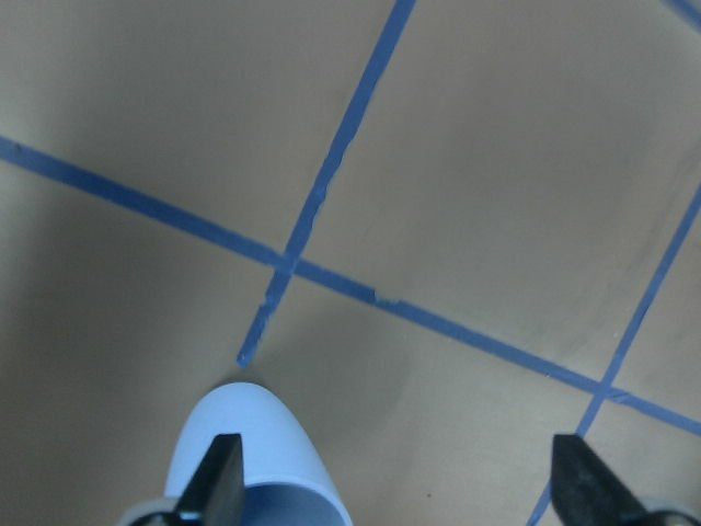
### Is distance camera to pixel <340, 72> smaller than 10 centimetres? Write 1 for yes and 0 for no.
0

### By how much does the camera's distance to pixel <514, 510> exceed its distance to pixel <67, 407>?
It's 10.3 centimetres deeper.

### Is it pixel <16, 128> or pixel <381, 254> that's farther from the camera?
Pixel <381, 254> is further away.

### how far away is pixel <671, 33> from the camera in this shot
It's about 35.4 centimetres away.

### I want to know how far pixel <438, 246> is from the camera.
Close to 34.4 centimetres.

